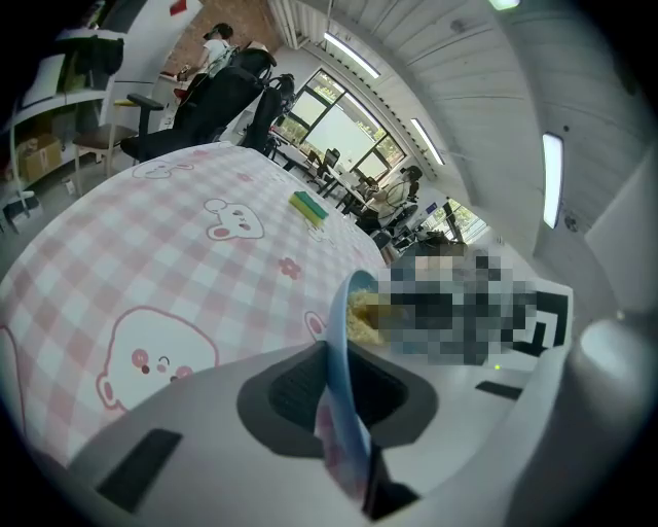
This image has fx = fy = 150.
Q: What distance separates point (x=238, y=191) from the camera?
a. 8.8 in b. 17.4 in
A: a
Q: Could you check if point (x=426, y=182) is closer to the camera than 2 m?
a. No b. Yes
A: a
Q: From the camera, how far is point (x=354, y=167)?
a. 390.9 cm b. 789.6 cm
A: a
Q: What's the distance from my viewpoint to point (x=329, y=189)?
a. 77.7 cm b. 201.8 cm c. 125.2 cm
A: b
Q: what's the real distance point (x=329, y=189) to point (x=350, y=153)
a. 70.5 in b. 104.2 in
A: b
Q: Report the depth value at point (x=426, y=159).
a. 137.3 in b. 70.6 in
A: a
